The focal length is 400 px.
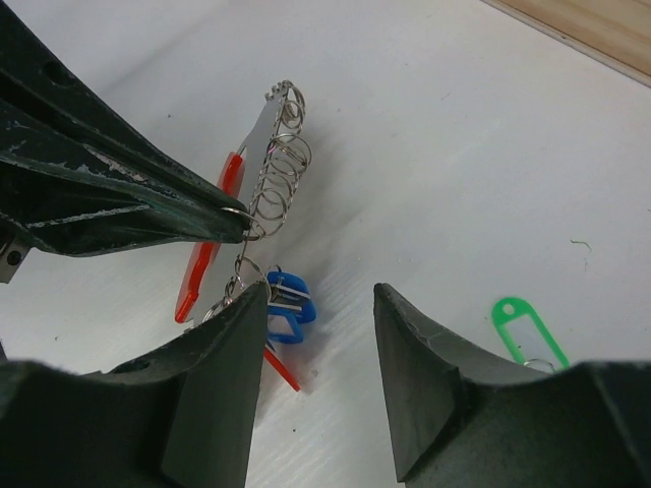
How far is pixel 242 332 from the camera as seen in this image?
10.3 centimetres

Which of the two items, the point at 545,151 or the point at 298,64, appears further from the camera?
the point at 298,64

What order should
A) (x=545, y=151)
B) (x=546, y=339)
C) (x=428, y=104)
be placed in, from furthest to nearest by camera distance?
1. (x=428, y=104)
2. (x=545, y=151)
3. (x=546, y=339)

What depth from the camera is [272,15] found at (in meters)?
0.311

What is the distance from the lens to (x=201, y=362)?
0.246 ft

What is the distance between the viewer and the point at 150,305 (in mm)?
242

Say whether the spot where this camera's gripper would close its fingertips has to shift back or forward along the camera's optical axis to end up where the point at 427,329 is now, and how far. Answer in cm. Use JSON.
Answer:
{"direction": "back", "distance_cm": 5.3}

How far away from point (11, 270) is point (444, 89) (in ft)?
0.834

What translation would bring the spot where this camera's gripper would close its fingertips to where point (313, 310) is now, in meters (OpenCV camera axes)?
(-0.005, 0.019, 0.070)

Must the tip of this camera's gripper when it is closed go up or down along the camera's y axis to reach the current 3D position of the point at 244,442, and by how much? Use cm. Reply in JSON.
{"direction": "down", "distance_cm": 3.6}

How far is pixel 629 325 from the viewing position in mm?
194

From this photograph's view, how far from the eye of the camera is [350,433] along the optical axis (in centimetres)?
19.8

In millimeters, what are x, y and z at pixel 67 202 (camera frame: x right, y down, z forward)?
(-98, -16, 150)

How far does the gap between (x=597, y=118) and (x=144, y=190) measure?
25.2 centimetres

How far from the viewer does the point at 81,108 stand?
13.0 cm

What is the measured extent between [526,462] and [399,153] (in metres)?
0.221

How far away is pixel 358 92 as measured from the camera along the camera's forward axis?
27.1 centimetres

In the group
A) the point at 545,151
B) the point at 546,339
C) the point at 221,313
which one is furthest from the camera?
the point at 545,151

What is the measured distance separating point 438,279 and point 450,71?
0.144 meters

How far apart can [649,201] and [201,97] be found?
0.960ft

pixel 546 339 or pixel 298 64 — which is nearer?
pixel 546 339

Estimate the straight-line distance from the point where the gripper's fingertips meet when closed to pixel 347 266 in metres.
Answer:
0.081

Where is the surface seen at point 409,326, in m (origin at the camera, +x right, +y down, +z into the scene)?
(0.021, 0.020, 0.099)

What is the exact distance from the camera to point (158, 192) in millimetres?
139

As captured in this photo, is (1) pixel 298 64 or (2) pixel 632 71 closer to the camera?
(2) pixel 632 71

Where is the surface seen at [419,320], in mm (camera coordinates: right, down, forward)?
(25, 20, 104)

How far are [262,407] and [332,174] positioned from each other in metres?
0.142
